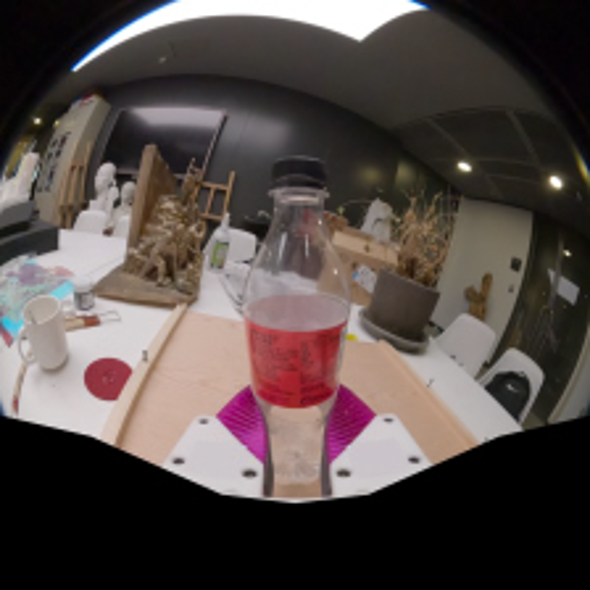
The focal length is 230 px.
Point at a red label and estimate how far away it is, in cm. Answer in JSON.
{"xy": [291, 370], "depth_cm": 9.4}
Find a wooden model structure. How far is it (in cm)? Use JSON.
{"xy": [161, 264], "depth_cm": 48.4}
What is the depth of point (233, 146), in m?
2.050
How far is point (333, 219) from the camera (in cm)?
214.6
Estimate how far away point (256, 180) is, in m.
2.244
